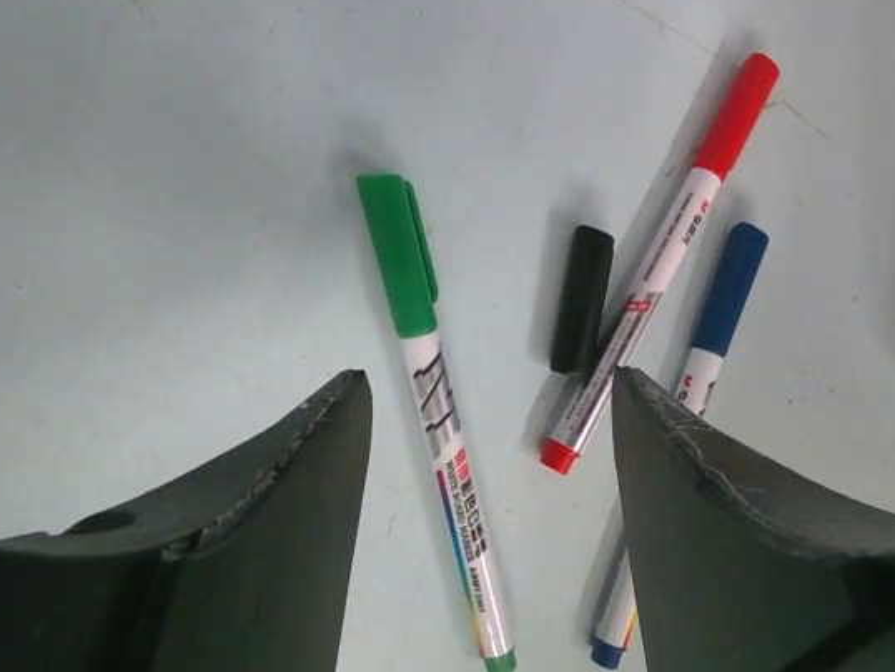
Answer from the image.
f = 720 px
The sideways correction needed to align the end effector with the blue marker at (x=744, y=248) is 3.1 inches right.
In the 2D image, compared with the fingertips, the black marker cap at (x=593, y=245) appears higher.
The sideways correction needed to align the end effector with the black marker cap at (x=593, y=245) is 1.1 inches right.
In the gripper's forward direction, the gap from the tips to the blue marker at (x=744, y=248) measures 2.9 inches.
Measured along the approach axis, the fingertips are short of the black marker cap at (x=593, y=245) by 2.4 inches.
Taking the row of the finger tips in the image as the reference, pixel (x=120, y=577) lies below it.
